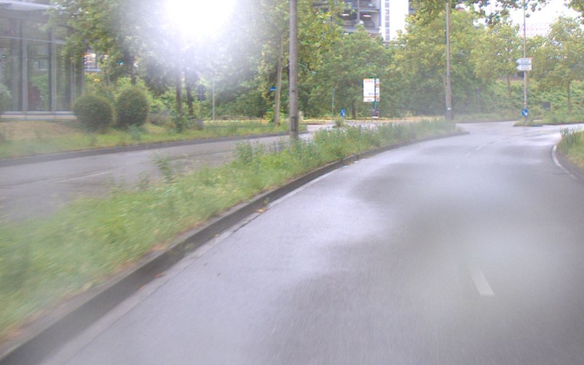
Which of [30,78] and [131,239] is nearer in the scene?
[131,239]

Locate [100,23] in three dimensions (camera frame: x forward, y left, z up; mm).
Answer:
(38715, 7434, 5917)

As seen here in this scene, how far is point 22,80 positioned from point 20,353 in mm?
44833

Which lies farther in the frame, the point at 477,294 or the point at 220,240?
the point at 220,240

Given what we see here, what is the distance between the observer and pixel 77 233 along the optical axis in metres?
9.05

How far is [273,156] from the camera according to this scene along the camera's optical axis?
2322 centimetres

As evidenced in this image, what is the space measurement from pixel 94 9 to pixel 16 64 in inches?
451

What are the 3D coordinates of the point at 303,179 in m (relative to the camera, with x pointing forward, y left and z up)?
(19.77, -0.24, 0.06)

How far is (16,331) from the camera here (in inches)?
237

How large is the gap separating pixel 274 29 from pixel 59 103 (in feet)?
44.7

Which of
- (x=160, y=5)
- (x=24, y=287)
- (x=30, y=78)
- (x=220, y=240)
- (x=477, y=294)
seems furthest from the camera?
(x=30, y=78)

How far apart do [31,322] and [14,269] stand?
0.83m

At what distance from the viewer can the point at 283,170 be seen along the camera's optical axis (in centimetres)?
1909

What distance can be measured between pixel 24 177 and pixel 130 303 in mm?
14285

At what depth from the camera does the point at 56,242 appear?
8864mm

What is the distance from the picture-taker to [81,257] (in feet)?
26.7

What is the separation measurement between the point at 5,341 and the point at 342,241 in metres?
5.94

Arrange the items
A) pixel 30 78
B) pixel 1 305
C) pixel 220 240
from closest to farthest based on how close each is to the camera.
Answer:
pixel 1 305
pixel 220 240
pixel 30 78

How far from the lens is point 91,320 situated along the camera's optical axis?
7.09m

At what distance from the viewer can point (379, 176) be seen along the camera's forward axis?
72.5 feet

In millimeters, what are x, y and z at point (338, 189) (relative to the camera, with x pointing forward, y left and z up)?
(18647, -887, -131)

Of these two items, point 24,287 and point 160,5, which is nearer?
point 24,287

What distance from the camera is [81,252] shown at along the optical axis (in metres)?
8.19
